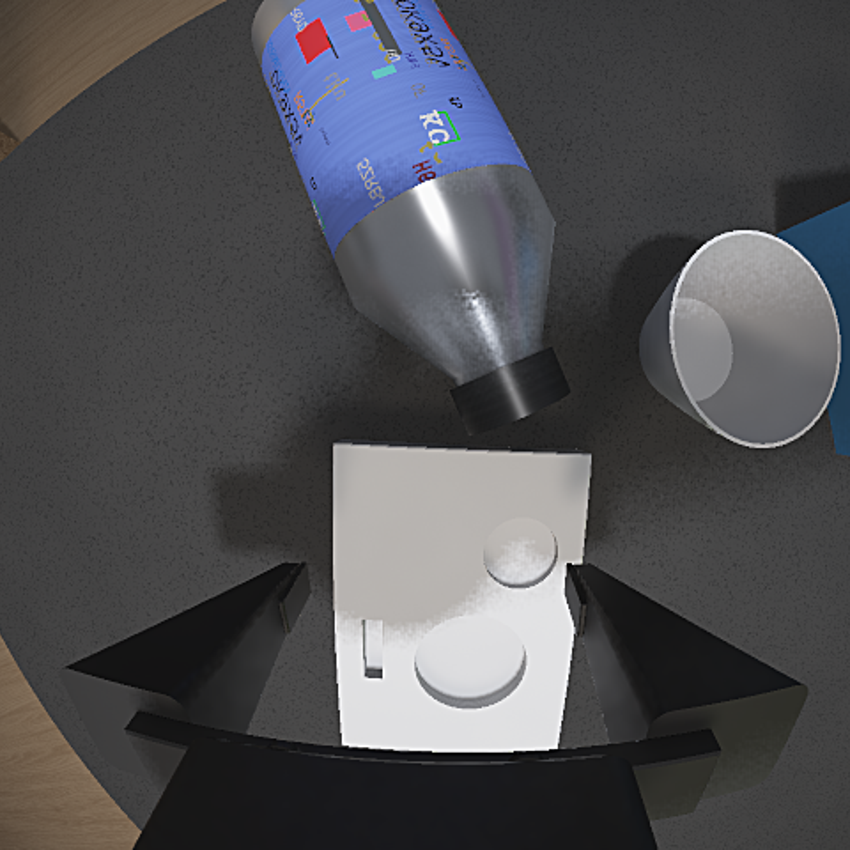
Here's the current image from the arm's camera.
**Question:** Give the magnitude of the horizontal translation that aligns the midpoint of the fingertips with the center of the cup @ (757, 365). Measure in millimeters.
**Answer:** 110

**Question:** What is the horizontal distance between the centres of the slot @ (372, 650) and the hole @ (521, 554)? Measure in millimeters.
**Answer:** 59

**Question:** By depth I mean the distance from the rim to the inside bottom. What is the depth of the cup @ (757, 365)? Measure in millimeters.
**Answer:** 46

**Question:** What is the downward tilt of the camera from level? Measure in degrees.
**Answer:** 86

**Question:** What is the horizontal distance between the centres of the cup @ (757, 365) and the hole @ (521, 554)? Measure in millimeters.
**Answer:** 91

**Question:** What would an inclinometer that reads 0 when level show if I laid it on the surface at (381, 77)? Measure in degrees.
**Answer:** 0

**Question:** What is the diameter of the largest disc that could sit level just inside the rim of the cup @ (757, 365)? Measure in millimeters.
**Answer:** 58

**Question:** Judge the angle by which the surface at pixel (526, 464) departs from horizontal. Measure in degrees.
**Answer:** 0

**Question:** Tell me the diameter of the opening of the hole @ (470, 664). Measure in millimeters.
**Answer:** 38

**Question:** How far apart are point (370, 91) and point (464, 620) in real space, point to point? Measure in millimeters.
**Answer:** 159

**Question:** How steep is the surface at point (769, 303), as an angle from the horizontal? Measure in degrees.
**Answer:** 77

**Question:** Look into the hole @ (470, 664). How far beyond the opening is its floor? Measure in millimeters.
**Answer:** 6

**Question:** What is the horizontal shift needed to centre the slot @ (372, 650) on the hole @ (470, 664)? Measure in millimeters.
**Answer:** 33

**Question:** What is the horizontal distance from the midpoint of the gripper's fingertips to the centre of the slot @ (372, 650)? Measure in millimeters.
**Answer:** 41

